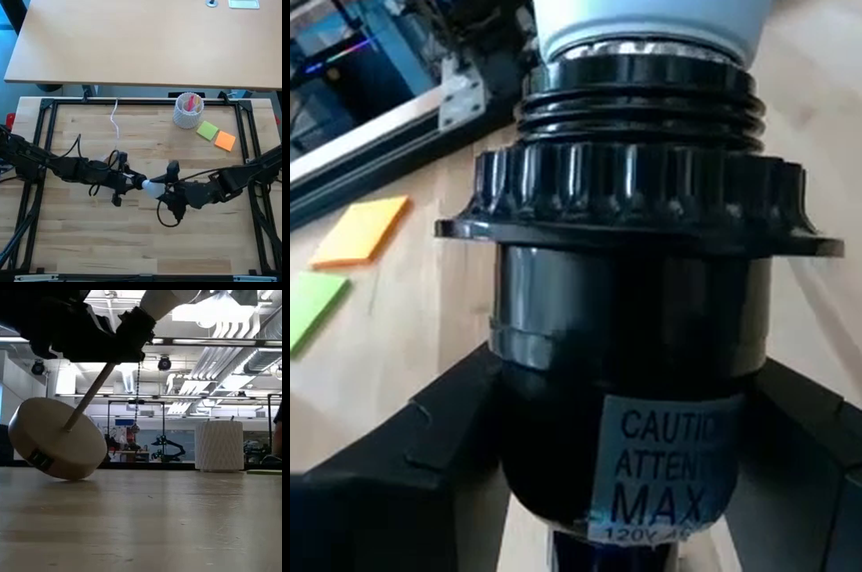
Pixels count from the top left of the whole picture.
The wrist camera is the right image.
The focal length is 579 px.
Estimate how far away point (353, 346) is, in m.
0.414
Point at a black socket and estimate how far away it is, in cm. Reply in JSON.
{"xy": [634, 269], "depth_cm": 7.2}
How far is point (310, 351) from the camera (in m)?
0.433
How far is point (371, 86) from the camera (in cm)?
230.2
